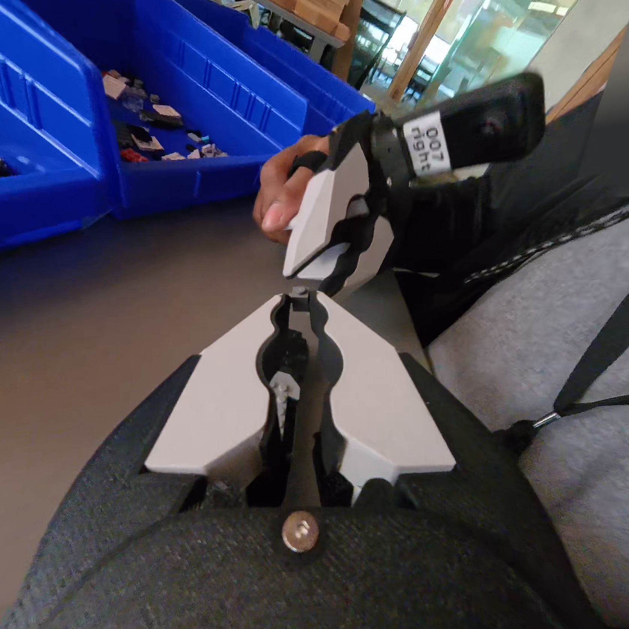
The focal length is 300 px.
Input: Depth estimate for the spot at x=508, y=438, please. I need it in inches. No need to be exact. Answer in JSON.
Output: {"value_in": 8}
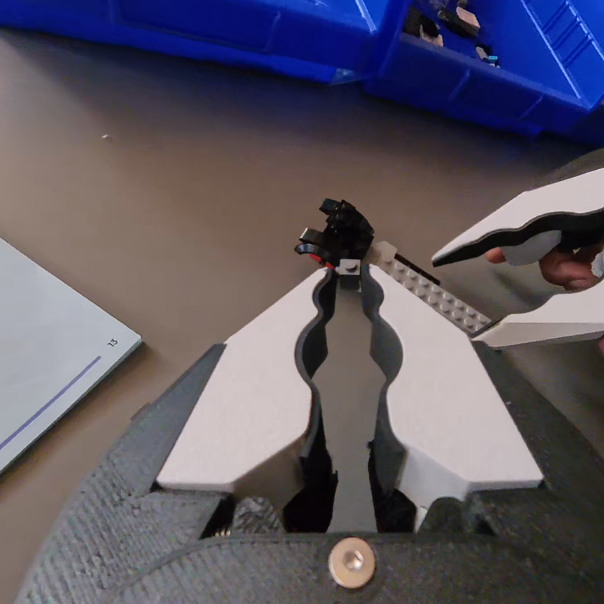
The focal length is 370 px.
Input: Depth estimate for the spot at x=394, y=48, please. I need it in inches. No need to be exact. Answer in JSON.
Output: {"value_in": 9}
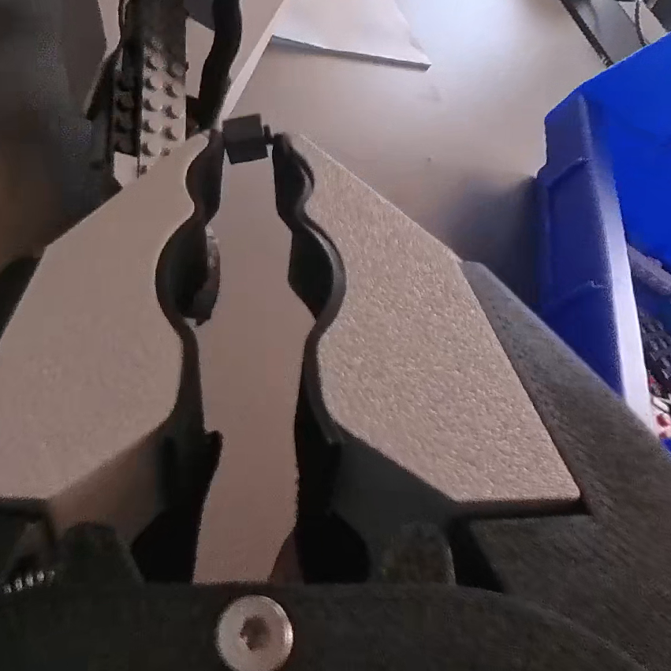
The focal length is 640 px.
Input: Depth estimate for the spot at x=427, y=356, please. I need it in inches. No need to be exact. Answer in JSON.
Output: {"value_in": 3}
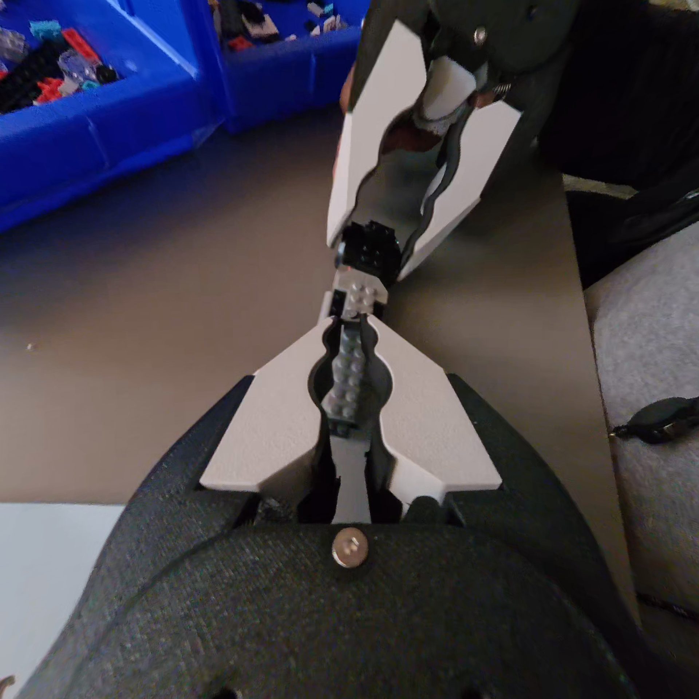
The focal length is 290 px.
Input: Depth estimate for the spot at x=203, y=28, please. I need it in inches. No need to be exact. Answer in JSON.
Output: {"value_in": 6}
